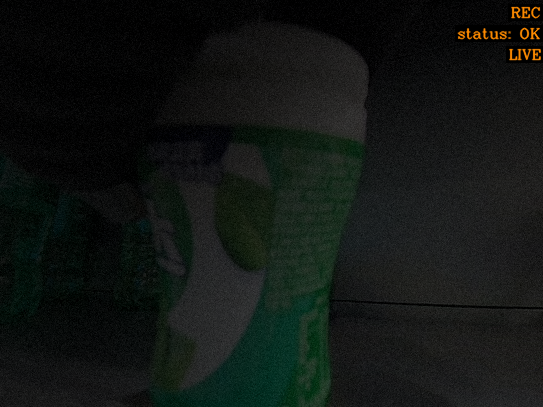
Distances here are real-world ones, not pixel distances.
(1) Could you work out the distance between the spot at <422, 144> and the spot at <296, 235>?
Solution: 12 inches.
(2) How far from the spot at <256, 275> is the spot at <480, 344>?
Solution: 8 inches.
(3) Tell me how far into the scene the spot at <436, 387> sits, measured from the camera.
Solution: 4 inches.
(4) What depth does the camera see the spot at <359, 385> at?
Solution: 4 inches.
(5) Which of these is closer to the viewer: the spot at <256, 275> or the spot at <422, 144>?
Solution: The spot at <256, 275>.
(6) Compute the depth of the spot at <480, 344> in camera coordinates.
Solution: 7 inches.
